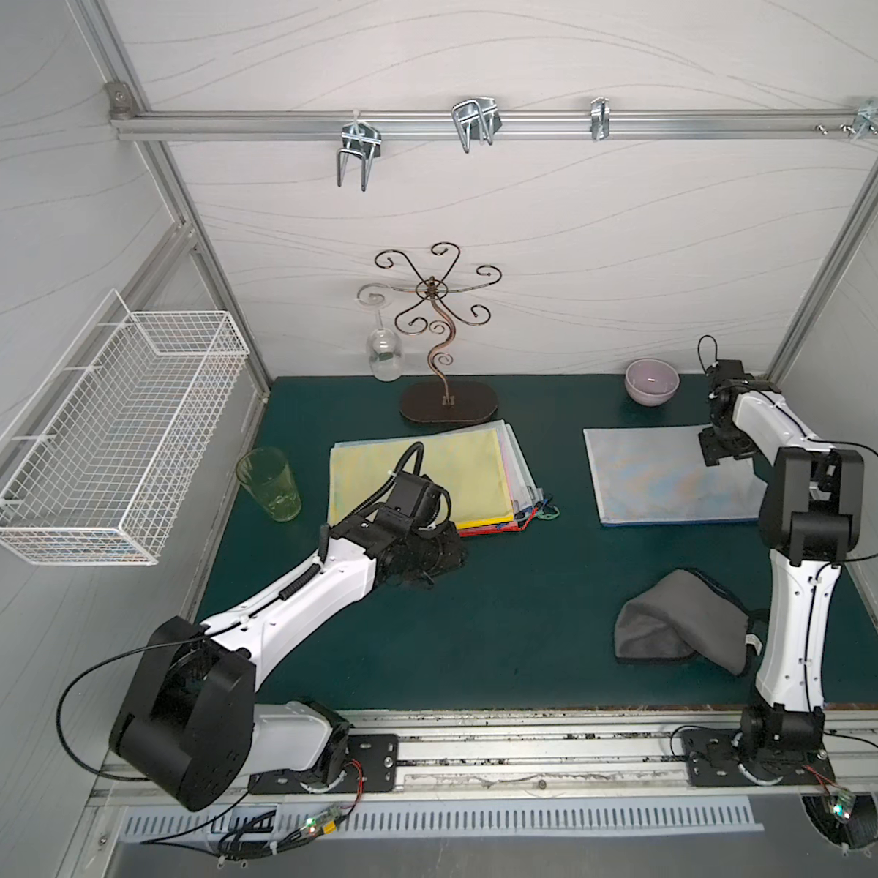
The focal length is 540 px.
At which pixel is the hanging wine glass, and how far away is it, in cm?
(384, 345), 97.0 cm
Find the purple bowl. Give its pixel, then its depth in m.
(650, 382), 1.203 m
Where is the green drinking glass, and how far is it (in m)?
(265, 475), 0.961 m
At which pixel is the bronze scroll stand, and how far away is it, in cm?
(426, 404), 117.3 cm
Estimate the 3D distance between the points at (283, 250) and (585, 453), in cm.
70.9
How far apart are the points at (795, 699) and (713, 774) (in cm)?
18.3
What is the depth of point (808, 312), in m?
1.10
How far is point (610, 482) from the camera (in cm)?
107.4
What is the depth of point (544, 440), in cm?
113.0
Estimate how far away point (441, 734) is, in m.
0.79
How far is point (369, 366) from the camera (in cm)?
100.6
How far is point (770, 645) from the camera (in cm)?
67.8
